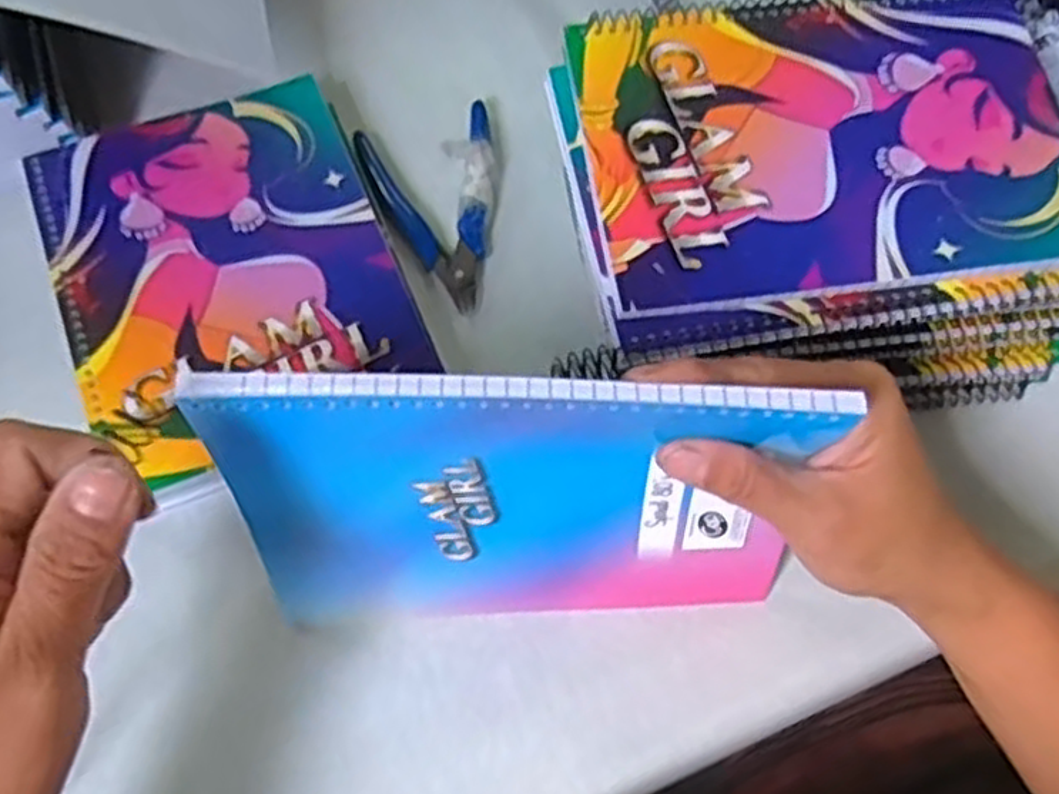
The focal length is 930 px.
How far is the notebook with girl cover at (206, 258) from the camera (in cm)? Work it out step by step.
Edge pixels: (66, 144), (206, 473)
Actual size across the line of sight: about 16.8 cm
Apparent size = sqrt((206 - 66)^2 + (473 - 144)^2) = 358 px
Depth = focal length * actual size / apparent size = 930 * 16.8 / 358 = 43.6 cm
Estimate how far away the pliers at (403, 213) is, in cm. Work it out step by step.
Edge pixels: (473, 103), (473, 311)
Actual size across the line of sight: about 10.3 cm
Apparent size = 311 - 103 = 208 px
Depth = focal length * actual size / apparent size = 930 * 10.3 / 208 = 46.1 cm
